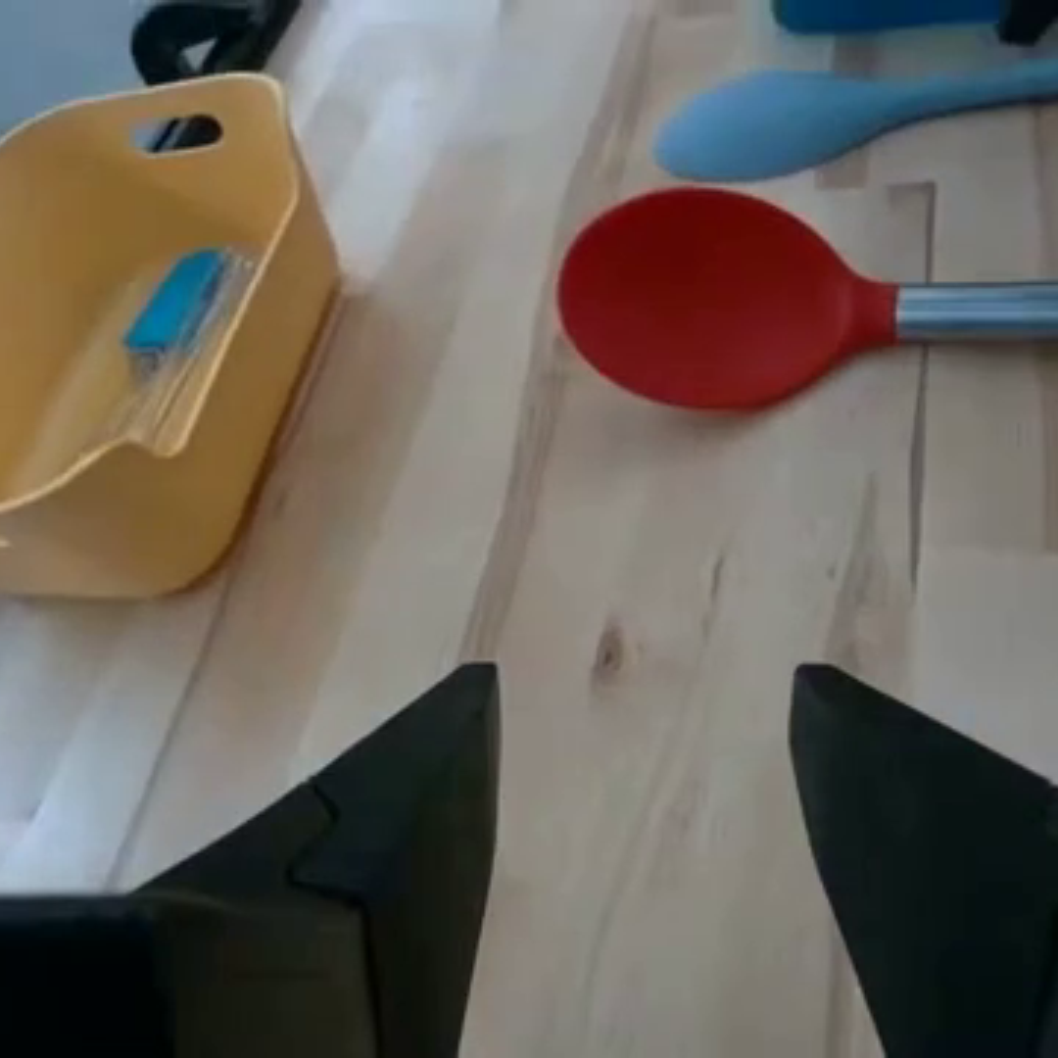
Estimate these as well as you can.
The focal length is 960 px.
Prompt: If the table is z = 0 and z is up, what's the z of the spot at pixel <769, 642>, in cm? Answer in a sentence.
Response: Measured up from the table, the spot at pixel <769, 642> is at 0.0 cm.

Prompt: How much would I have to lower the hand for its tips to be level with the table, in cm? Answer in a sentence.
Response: The fingertips are 14.8 cm off the table.

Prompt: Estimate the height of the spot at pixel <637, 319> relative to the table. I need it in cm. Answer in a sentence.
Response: Measured up from the table, the spot at pixel <637, 319> is at 3.1 cm.

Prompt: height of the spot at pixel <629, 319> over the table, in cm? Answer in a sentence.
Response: Relative to the table, the height of the spot at pixel <629, 319> is 3.2 cm.

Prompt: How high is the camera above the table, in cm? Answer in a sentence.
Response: The camera is 24.9 cm above the table.

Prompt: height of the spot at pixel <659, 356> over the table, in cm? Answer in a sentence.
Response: The spot at pixel <659, 356> is 2.2 cm above the table.

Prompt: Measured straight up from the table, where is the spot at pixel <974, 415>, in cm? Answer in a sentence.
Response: Relative to the table, the height of the spot at pixel <974, 415> is 0.0 cm.

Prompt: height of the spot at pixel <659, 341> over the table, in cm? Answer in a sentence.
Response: Measured up from the table, the spot at pixel <659, 341> is at 2.5 cm.

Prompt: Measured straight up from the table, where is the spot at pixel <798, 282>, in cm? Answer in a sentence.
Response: The spot at pixel <798, 282> is 2.1 cm above the table.

